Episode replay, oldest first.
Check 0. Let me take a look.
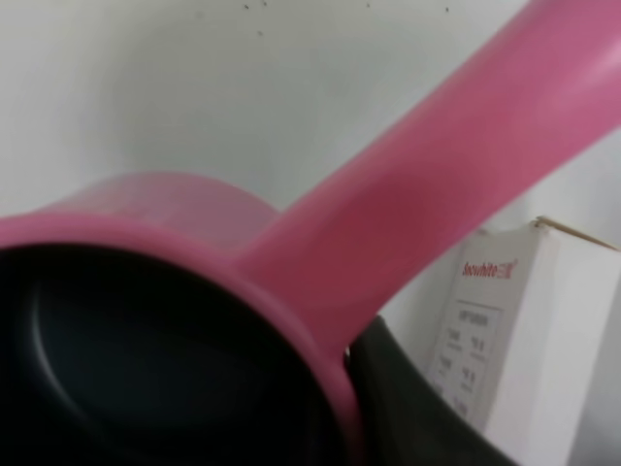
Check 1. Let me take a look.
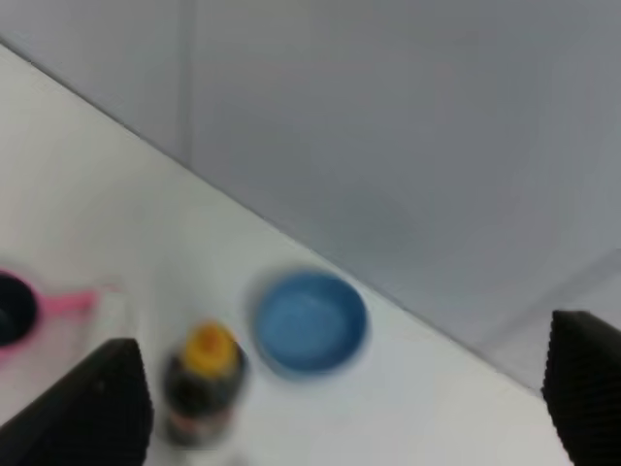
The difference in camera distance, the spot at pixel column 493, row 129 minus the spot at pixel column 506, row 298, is -13.2 centimeters.
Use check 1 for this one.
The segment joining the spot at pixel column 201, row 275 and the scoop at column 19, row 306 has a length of 17.1 centimeters.
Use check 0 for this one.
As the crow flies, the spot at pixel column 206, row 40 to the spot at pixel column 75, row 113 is 6.0 centimeters.
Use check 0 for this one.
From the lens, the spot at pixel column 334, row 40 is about 25.0 centimeters away.
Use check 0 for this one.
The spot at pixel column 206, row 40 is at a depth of 24.5 centimeters.
